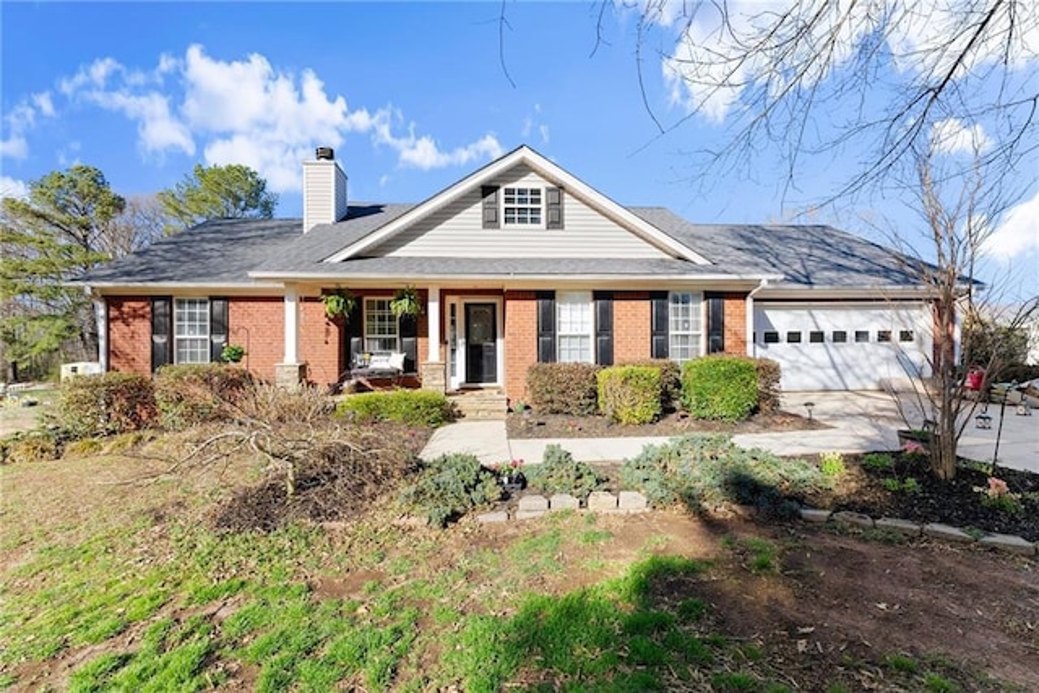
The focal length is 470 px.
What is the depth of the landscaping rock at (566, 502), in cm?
476.2
